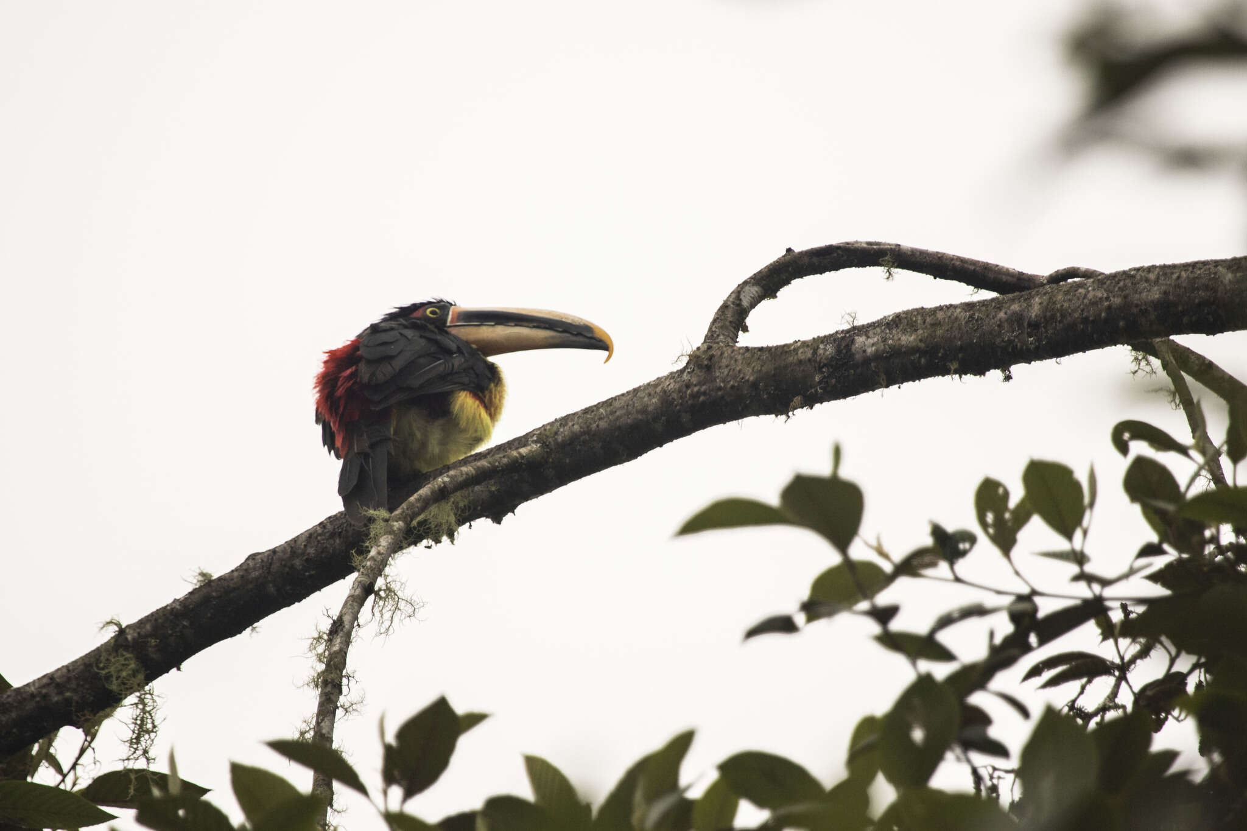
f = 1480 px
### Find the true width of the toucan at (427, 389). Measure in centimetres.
10.7cm

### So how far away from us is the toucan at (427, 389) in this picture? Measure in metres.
0.975m

